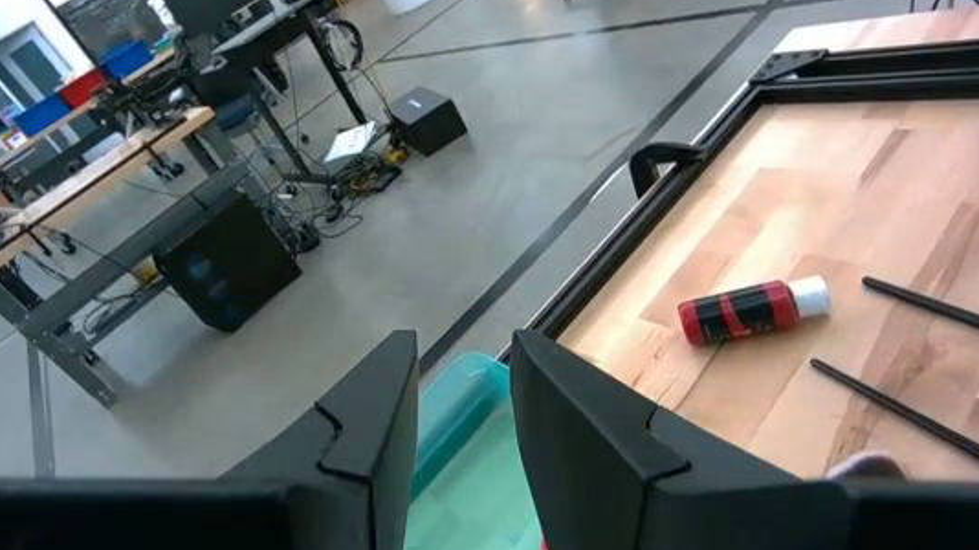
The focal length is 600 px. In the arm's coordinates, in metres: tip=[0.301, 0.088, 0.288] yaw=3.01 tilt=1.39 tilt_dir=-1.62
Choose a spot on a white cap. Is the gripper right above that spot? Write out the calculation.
White cap: at (807, 288)
Spot straight below the gripper: below the picture
Error right in the picture ≈ 0.168 m
Error up in the picture ≈ 0.261 m
Picture right, in the arm's axes = (cos(yaw), sin(yaw)) = (cos(3.01), sin(3.01)) = (-0.991, 0.131)
Picture up, in the arm's axes = (-sin(yaw), cos(yaw)) = (-0.131, -0.991)
Move = error right × picture right + error up × picture up = 0.168 × (-0.991, 0.131) + 0.261 × (-0.131, -0.991) = (-0.201, -0.237) m
Goal = tip + move = (0.301, 0.088) + (-0.201, -0.237) = (0.100, -0.149) m
Distance to move = √((-0.201)² + (-0.237)²) = 0.311 m
Lined up (within 0.02 m)? 0.311 ≥ 0.02, so no
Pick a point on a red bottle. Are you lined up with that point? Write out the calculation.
Red bottle: at (767, 307)
Spot straight below the gripper: below the picture
Error right in the picture ≈ 0.137 m
Error up in the picture ≈ 0.257 m
Picture right, in the arm's axes = (cos(yaw), sin(yaw)) = (cos(3.01), sin(3.01)) = (-0.991, 0.131)
Picture up, in the arm's axes = (-sin(yaw), cos(yaw)) = (-0.131, -0.991)
Move = error right × picture right + error up × picture up = 0.137 × (-0.991, 0.131) + 0.257 × (-0.131, -0.991) = (-0.169, -0.237) m
Goal = tip + move = (0.301, 0.088) + (-0.169, -0.237) = (0.132, -0.149) m
Distance to move = √((-0.169)² + (-0.237)²) = 0.291 m
Lined up (within 0.02 m)? 0.291 ≥ 0.02, so no
